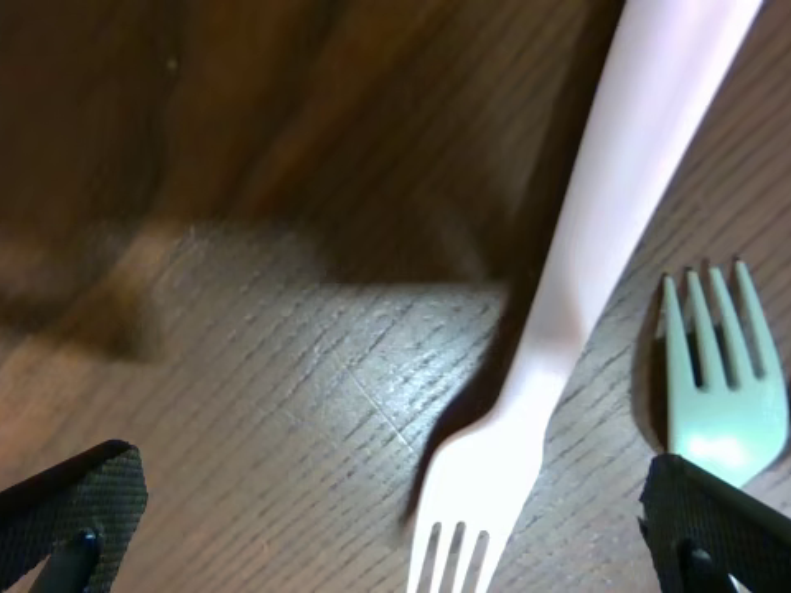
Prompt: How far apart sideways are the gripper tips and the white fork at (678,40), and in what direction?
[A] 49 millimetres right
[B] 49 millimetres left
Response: A

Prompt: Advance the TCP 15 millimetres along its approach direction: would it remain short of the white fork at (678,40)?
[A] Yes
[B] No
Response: A

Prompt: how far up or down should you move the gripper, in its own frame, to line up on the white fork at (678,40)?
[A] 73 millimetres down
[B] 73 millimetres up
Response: B

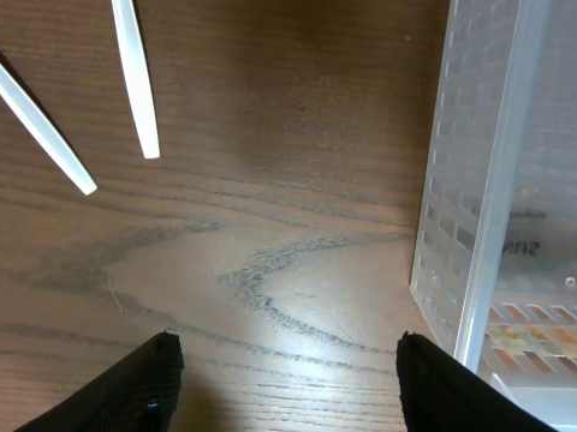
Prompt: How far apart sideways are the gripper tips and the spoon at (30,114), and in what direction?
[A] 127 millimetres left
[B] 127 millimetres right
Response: A

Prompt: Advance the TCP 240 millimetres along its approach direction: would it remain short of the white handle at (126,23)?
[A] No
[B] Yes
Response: A

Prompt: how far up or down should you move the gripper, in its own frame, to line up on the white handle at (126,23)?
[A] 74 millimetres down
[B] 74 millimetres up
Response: B

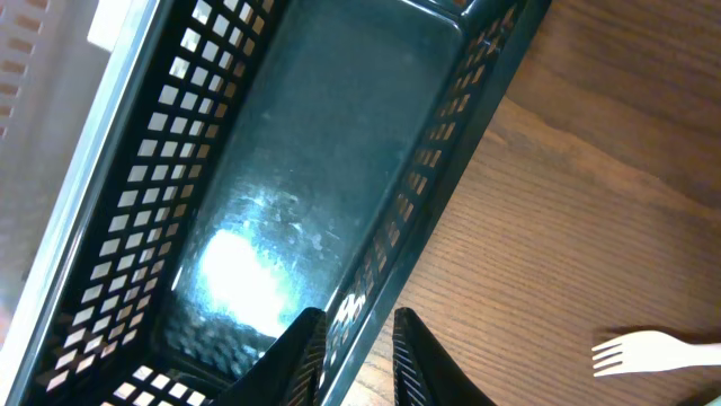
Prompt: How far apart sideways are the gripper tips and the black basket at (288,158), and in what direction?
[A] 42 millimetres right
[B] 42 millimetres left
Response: B

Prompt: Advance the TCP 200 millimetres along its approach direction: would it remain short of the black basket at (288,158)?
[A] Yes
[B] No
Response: B

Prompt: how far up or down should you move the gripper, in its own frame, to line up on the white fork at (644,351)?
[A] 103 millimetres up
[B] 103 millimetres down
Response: B

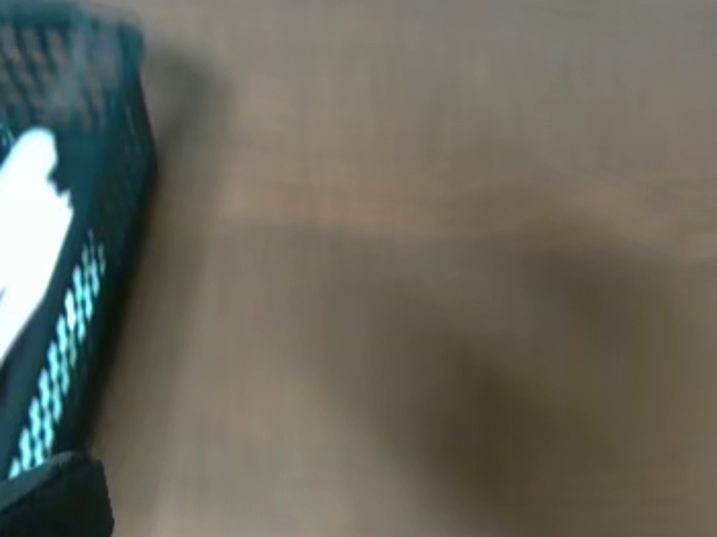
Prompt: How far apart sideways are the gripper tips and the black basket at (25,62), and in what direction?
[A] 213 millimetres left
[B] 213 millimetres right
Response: A

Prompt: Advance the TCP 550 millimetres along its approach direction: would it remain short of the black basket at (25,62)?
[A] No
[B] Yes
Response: A

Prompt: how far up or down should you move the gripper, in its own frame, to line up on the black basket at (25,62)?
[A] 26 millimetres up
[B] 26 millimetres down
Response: A

